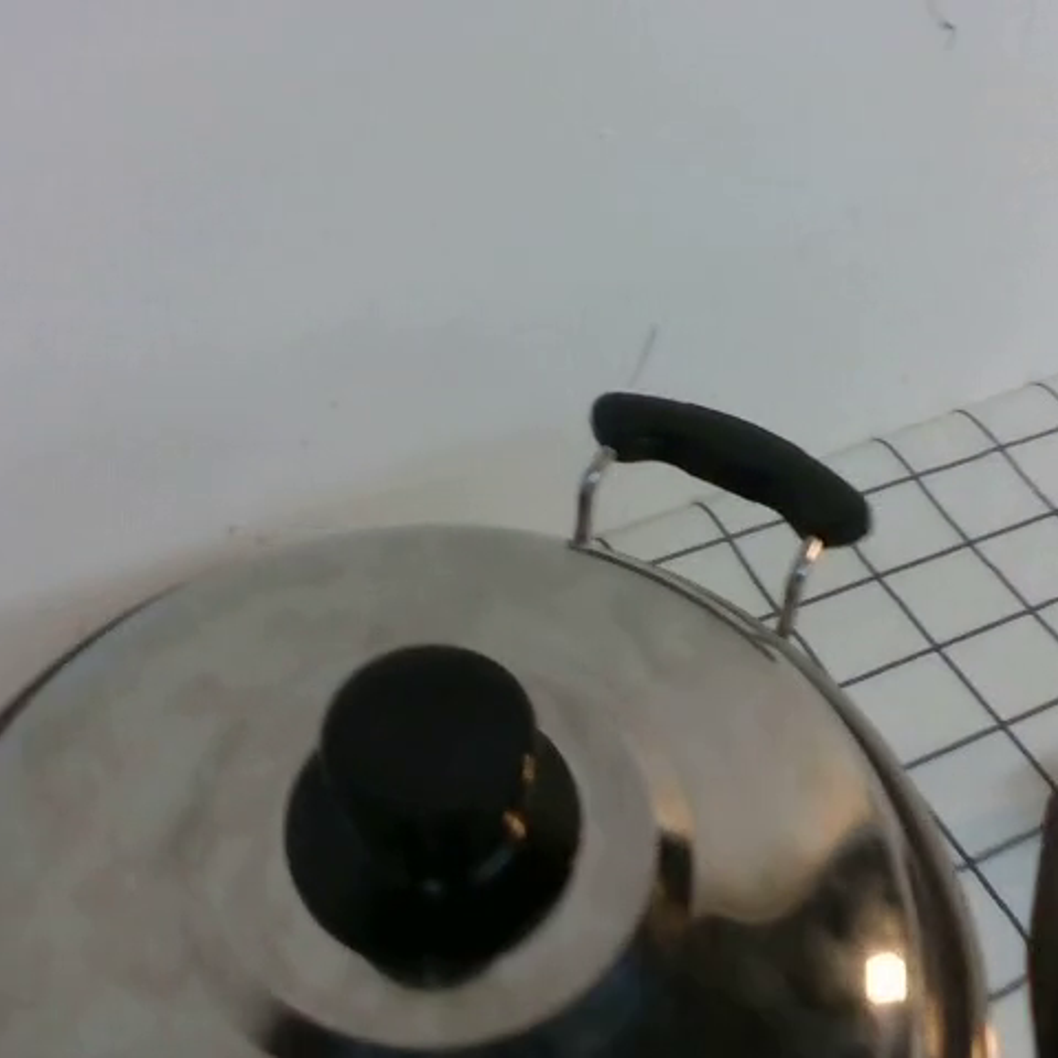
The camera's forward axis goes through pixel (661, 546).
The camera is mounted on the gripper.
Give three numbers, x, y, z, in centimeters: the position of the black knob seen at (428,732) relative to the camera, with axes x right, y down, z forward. (-4.5, 3.6, 25.8)
